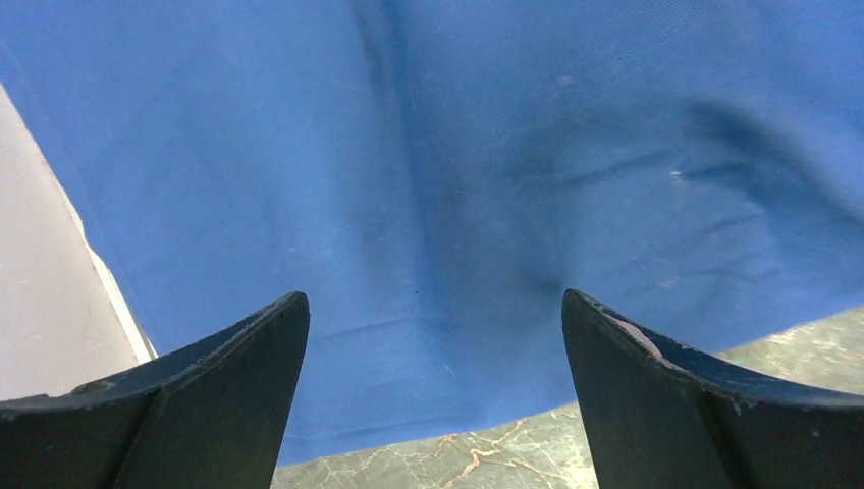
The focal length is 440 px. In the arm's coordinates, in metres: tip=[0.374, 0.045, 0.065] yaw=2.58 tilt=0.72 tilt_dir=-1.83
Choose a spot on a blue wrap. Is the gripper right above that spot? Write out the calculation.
Blue wrap: pixel (427, 160)
Where the gripper would land: (461, 265)
Offset right in the image: about -0.015 m
Offset up in the image: about 0.046 m
Image right, in the arm's axes = (cos(yaw), sin(yaw)) = (cos(2.58), sin(2.58)) = (-0.846, 0.533)
Image up, in the arm's axes = (-sin(yaw), cos(yaw)) = (-0.533, -0.846)
Move = offset right * image right + offset up * image up = -0.015 * (-0.846, 0.533) + 0.046 * (-0.533, -0.846) = (-0.012, -0.047) m
Goal = tip + move = (0.374, 0.045) + (-0.012, -0.047) = (0.362, -0.002) m
Length of the move = sqrt((-0.012)^2 + (-0.047)^2) = 0.049 m
Lined up (within 0.02 m)? 0.049 >= 0.02, so no
